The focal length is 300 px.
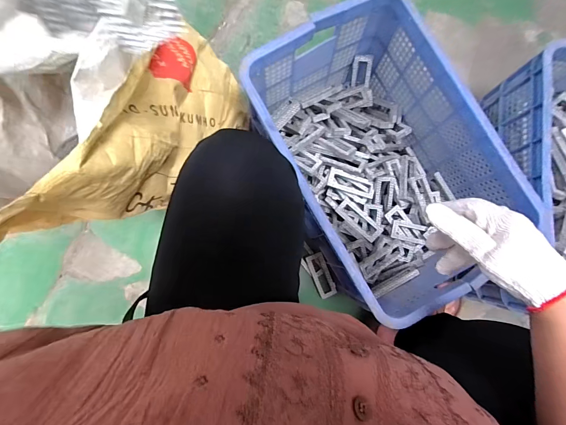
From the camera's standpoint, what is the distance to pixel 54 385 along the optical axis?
0.149 metres

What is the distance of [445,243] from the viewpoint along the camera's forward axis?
35.7cm

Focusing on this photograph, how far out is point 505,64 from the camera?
89.1 centimetres

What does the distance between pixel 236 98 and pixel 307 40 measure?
0.198m

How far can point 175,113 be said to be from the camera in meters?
0.460

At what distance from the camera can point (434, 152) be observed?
673mm

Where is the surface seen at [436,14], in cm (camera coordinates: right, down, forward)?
(43.7, -55.9, 85.2)

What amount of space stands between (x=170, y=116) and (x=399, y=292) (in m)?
0.517

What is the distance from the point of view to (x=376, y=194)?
0.703m

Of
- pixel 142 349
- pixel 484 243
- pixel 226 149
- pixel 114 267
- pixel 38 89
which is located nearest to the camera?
pixel 142 349

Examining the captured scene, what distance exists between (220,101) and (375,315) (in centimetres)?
49.5

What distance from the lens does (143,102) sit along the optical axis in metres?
0.418

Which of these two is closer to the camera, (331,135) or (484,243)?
(484,243)

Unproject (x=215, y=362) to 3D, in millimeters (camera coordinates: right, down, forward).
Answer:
(-37, 83, 170)

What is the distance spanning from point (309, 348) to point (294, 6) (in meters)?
0.927

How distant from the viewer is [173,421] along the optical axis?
0.439ft

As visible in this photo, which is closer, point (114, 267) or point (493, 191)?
point (493, 191)

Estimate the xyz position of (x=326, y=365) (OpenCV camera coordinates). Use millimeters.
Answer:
(28, 95, 187)

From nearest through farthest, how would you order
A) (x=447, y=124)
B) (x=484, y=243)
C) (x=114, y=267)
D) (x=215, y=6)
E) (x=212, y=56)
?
(x=484, y=243), (x=447, y=124), (x=212, y=56), (x=114, y=267), (x=215, y=6)

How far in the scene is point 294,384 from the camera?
167mm

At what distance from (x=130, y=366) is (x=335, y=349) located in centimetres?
12.7

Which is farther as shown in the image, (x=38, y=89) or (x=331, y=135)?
(x=331, y=135)

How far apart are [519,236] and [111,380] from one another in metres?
0.350
